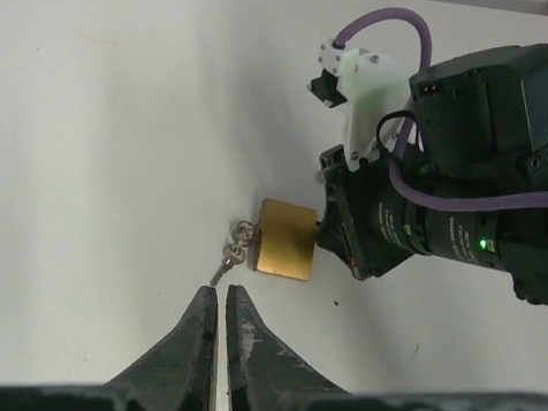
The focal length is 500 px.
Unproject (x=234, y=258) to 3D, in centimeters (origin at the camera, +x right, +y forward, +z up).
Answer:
(-3.6, 43.5, -4.7)

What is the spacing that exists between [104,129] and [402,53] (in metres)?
0.340

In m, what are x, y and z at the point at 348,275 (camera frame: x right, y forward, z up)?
(0.068, 0.470, -0.066)

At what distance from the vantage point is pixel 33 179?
0.396 m

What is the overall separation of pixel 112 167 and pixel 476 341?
0.383m

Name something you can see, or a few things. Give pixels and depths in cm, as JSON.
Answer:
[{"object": "key", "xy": [230, 257], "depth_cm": 43.4}]

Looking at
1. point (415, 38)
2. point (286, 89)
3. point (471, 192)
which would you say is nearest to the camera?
point (471, 192)

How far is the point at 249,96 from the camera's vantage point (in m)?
0.491

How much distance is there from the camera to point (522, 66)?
9.41 inches

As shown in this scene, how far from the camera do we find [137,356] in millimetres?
383

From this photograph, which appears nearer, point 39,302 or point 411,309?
point 39,302

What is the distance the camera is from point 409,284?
19.29 inches

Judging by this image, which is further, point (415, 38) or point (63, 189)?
point (415, 38)

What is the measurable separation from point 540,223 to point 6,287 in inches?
14.06

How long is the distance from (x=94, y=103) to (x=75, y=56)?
48 millimetres

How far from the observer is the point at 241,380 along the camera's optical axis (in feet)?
0.260

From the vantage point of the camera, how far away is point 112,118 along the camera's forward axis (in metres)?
0.435

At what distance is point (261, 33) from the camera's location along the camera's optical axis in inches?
20.38
